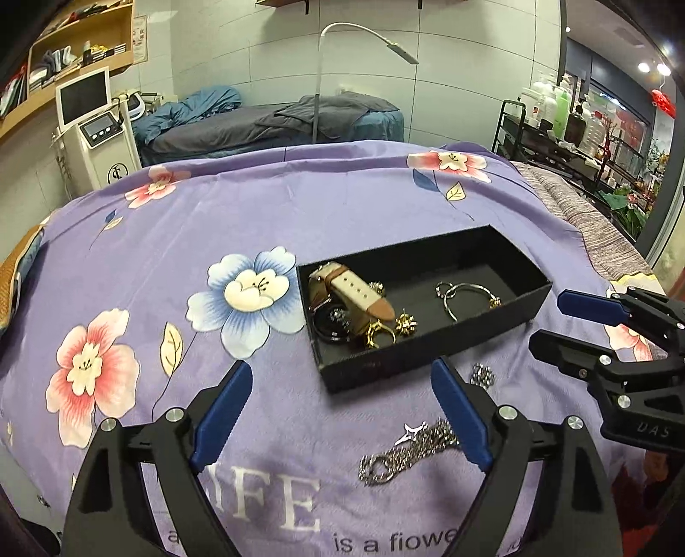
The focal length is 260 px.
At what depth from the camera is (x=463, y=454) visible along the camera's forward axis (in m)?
0.131

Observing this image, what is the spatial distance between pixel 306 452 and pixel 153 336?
0.177 metres

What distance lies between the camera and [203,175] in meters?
0.452

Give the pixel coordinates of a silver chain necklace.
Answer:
(407, 450)

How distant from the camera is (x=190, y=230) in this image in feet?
1.062

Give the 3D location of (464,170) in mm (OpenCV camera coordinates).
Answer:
(228, -222, 413)

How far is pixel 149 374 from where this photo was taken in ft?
0.561

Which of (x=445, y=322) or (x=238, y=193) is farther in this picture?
(x=238, y=193)

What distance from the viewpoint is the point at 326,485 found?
12.5 cm

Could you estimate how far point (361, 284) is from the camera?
0.167 m

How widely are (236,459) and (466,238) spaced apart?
10.37 inches

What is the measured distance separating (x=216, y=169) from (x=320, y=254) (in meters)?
0.354

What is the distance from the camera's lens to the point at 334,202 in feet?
1.165

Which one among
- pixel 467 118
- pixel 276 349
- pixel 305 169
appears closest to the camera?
pixel 276 349

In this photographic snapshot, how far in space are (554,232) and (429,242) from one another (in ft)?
0.860

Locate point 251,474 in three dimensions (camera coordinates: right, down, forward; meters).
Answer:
(-0.055, 0.112, 0.123)

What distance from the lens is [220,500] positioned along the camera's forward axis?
0.359 feet

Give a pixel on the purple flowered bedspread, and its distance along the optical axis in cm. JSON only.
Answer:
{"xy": [257, 214], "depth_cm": 34.4}

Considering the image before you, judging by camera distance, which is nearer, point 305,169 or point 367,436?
point 367,436

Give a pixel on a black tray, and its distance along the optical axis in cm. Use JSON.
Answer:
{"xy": [492, 317], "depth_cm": 16.2}
